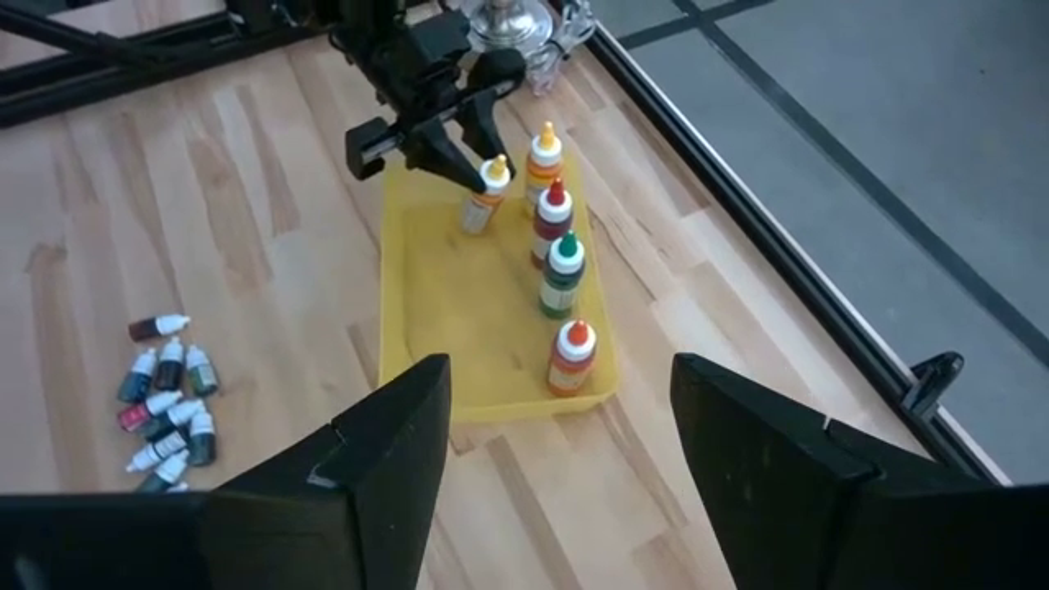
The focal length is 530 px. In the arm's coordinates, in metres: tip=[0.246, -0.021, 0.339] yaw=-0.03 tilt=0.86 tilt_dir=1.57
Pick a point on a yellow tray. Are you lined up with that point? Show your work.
Yellow tray: at (461, 279)
Going straight down, the gripper lands at: (550, 528)
Offset right in the image ~ -0.082 m
Offset up in the image ~ 0.224 m
Image right, in the arm's axes = (cos(yaw), sin(yaw)) = (cos(-0.03), sin(-0.03)) = (1.000, -0.030)
Image up, in the arm's axes = (-sin(yaw), cos(yaw)) = (0.030, 1.000)
Move = offset right * image right + offset up * image up = -0.082 * (1.000, -0.030) + 0.224 * (0.030, 1.000) = (-0.075, 0.226) m
Goal = tip + move = (0.246, -0.021) + (-0.075, 0.226) = (0.171, 0.205) m
Length of the move = sqrt((-0.075)**2 + 0.226**2) = 0.238 m
Lined up (within 0.02 m)? 0.238 >= 0.02, so no
